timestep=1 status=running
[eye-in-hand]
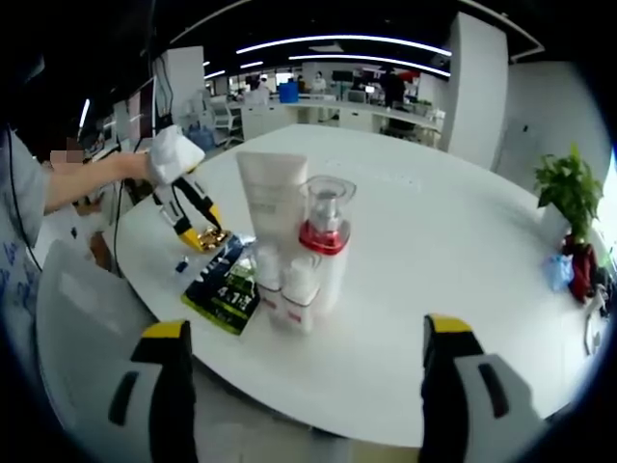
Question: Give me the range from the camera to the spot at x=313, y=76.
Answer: About 4.321 m

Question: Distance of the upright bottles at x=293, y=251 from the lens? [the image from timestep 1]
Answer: About 0.162 m

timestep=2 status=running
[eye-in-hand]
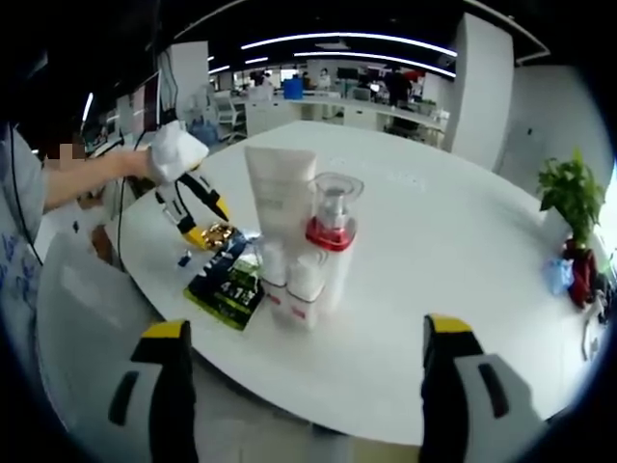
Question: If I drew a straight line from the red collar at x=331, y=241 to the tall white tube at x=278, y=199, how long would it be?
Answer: About 0.055 m

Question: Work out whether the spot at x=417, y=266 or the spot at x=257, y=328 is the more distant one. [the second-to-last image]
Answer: The spot at x=417, y=266

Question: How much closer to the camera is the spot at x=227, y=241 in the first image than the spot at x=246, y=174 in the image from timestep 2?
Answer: 0.198 m

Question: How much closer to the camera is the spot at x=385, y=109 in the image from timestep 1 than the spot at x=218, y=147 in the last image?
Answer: 0.489 m

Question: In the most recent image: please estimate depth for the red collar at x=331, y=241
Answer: About 0.156 m

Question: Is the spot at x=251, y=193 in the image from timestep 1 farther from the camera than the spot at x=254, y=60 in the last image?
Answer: No

